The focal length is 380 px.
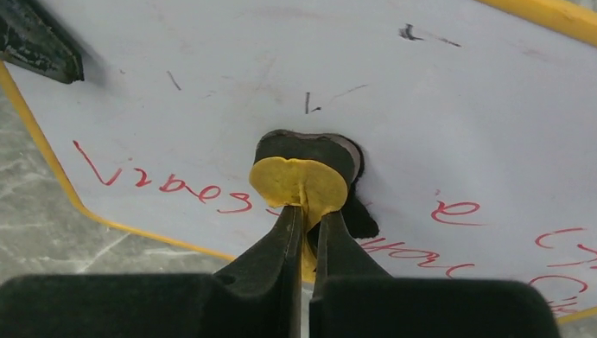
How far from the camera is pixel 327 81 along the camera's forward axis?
11.7 cm

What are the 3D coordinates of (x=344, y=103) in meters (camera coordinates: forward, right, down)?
(0.122, 0.015, -0.021)

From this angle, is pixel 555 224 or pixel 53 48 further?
pixel 555 224

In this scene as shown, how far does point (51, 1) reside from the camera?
11.3 centimetres

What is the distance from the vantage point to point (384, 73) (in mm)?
110

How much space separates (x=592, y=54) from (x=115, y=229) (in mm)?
279

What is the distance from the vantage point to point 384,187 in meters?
0.149

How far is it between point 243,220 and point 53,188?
6.25 inches

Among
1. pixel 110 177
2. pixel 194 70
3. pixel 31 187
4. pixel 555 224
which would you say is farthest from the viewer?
pixel 31 187

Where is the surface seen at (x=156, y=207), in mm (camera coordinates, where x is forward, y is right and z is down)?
(198, -72, 19)

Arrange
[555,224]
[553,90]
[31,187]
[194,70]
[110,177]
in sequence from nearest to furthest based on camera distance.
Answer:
[553,90], [194,70], [555,224], [110,177], [31,187]

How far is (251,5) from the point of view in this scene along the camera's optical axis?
10.1 centimetres

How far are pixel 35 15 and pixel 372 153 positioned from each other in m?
0.112

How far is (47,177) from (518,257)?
29.3 centimetres

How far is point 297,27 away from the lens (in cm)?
10.4

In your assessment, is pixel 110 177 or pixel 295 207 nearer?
pixel 295 207

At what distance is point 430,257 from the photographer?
0.179 meters

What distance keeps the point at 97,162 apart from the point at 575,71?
18.6 cm

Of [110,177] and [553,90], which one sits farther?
[110,177]

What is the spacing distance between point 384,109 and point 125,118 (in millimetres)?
98

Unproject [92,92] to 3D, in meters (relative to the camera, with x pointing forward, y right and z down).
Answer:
(0.141, -0.074, -0.028)

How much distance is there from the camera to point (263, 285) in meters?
0.070

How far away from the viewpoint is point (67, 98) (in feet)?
0.480
